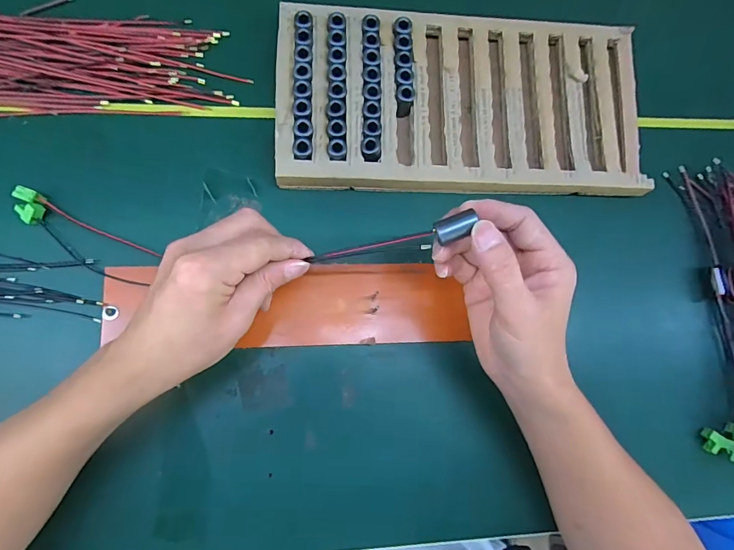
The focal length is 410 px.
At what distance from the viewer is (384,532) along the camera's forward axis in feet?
1.122

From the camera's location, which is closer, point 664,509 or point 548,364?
point 548,364

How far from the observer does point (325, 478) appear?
0.344 metres

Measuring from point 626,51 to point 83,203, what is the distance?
552 mm

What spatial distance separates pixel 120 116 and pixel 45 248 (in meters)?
0.136

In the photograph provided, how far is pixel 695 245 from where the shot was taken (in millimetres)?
427

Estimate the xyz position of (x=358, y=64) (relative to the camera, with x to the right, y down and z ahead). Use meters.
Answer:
(-0.008, -0.194, 0.383)

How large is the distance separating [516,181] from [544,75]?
117 mm

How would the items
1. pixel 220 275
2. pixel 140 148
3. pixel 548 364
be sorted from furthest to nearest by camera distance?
pixel 140 148
pixel 548 364
pixel 220 275

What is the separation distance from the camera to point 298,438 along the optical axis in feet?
1.140

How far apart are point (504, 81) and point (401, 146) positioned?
4.73 inches

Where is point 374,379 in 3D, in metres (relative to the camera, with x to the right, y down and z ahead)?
(0.006, 0.093, 0.360)

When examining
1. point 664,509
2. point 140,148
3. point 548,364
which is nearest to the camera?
point 548,364

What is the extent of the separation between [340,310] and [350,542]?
0.642 feet

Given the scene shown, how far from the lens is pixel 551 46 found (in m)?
0.435

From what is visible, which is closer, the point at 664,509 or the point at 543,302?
the point at 543,302

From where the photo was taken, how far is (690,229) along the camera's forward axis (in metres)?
0.431

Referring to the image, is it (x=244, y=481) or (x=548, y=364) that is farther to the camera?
(x=244, y=481)

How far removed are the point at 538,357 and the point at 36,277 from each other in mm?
401

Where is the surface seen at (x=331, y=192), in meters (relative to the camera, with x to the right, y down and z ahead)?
(-0.035, -0.079, 0.392)

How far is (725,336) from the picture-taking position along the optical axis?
0.415 m

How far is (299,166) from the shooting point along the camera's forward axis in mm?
365

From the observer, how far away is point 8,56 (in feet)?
1.167
